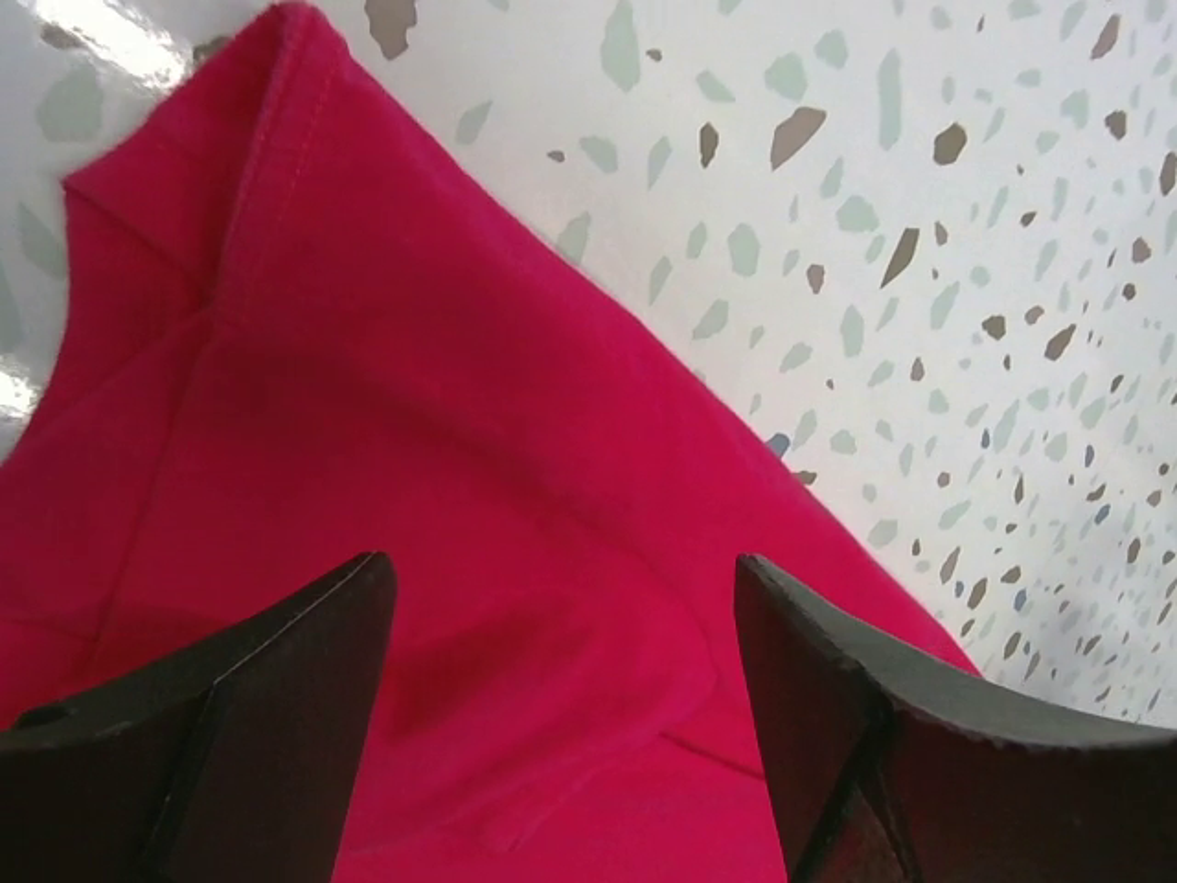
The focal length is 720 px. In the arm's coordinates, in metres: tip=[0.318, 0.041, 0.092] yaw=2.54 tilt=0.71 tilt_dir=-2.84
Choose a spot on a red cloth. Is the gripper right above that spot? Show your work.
Red cloth: at (328, 359)
Spot straight below the gripper: (459, 471)
Gap right in the image ≈ -0.032 m
Gap up in the image ≈ 0.035 m
Image right, in the arm's axes = (cos(yaw), sin(yaw)) = (cos(2.54), sin(2.54)) = (-0.824, 0.566)
Image up, in the arm's axes = (-sin(yaw), cos(yaw)) = (-0.566, -0.824)
Move = gap right * image right + gap up * image up = -0.032 * (-0.824, 0.566) + 0.035 * (-0.566, -0.824) = (0.007, -0.047) m
Goal = tip + move = (0.318, 0.041) + (0.007, -0.047) = (0.325, -0.006) m
Distance to move = sqrt(0.007^2 + (-0.047)^2) = 0.048 m
Lined up (within 0.02 m)? 0.048 >= 0.02, so no
